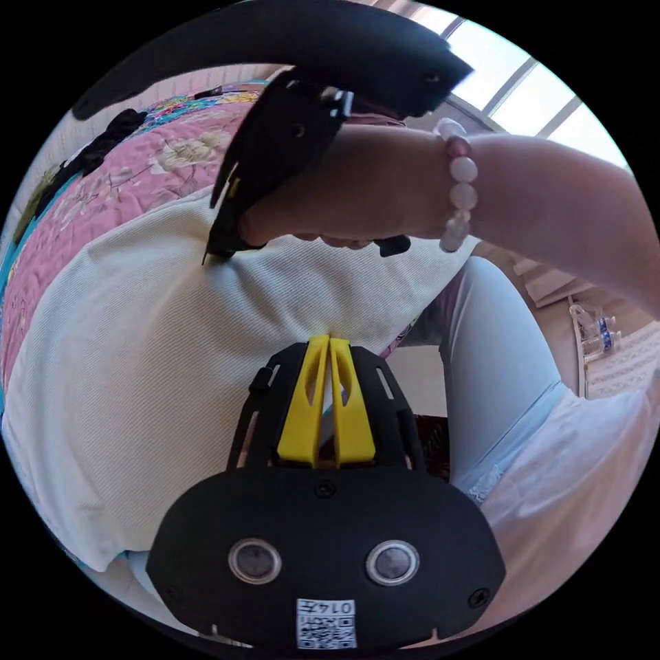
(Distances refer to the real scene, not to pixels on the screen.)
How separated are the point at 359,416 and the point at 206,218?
19.1cm

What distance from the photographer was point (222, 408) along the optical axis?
10.4 cm

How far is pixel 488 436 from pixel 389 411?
220mm

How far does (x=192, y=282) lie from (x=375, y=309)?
5.41 inches

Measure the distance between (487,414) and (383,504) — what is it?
0.246m

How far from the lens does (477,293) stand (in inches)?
10.80

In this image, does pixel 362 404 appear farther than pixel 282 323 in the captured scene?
No

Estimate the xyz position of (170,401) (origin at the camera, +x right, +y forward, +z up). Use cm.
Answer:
(-10.3, 9.2, -4.1)

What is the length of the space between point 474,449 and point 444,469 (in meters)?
0.087

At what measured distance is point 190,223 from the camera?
0.413ft

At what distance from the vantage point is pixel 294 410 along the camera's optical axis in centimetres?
7.4

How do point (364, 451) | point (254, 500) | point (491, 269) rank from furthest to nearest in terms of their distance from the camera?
point (491, 269) → point (364, 451) → point (254, 500)

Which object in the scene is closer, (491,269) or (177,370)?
(177,370)

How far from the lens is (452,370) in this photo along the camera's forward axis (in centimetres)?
27.8

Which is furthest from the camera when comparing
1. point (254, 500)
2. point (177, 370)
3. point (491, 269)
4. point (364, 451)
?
point (491, 269)

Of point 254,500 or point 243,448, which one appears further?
point 243,448

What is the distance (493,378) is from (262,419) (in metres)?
0.282

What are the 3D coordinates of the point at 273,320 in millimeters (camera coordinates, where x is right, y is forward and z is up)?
(-39, 124, 11)

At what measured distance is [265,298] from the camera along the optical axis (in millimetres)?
122

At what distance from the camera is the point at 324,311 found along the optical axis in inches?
5.36

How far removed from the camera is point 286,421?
0.070 metres

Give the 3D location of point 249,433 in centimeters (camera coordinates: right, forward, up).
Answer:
(-3.3, 6.7, -3.8)

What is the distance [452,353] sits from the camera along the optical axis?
0.288 metres
